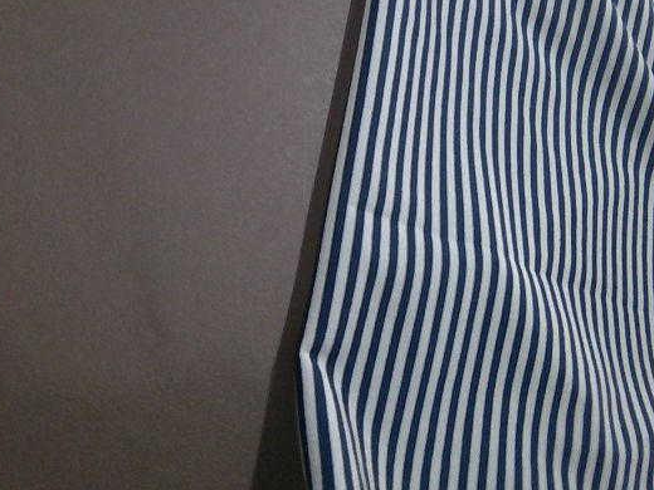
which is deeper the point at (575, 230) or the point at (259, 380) The point at (575, 230)
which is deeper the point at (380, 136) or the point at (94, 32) The point at (380, 136)
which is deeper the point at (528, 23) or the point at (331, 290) The point at (528, 23)
